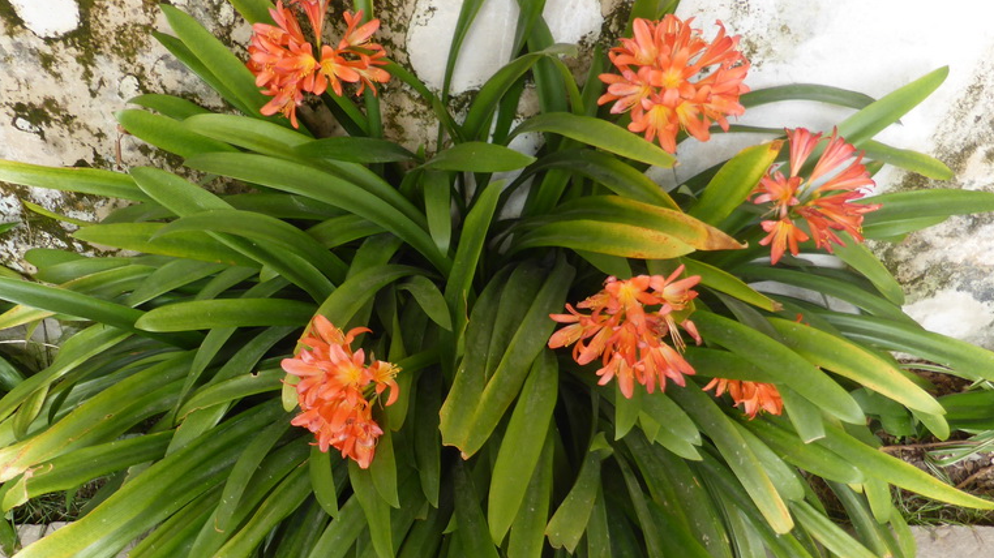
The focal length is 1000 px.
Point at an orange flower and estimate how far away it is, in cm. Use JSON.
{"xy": [676, 80], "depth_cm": 91.3}
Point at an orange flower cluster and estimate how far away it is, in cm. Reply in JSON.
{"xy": [633, 330], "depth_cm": 86.7}
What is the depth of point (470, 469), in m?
1.100
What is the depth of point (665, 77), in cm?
91.5
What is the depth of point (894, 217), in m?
1.153
